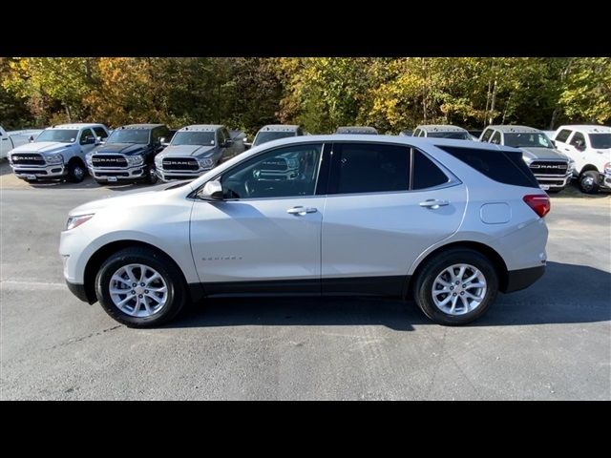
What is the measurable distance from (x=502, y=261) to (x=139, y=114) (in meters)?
20.1

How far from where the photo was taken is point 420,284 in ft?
11.8

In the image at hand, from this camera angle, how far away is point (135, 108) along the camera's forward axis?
19703 millimetres

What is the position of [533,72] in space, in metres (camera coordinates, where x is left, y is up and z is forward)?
(-9.17, 6.29, 15.69)

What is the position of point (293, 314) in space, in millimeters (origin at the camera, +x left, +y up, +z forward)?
(120, -860, 3920)

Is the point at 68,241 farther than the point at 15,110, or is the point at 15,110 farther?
the point at 15,110

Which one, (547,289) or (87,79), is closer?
(547,289)

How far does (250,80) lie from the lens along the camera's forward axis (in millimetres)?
21734

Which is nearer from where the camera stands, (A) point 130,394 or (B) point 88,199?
(A) point 130,394

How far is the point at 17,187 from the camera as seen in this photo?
12188 mm

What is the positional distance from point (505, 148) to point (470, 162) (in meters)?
0.49

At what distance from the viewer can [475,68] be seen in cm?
1516

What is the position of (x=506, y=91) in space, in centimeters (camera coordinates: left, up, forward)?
(-893, 613, 1731)

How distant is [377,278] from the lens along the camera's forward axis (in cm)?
359

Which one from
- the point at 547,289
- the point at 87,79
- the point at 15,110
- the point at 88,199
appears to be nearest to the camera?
the point at 547,289

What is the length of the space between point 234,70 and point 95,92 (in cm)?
707

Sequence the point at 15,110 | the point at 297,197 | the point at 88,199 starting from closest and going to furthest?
the point at 297,197, the point at 88,199, the point at 15,110

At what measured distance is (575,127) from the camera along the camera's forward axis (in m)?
12.7

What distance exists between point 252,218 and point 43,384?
2023 millimetres

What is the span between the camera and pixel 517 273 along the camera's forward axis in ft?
12.0

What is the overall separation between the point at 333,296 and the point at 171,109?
1990 centimetres

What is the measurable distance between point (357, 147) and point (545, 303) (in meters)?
2.61

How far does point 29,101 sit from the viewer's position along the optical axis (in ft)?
73.1
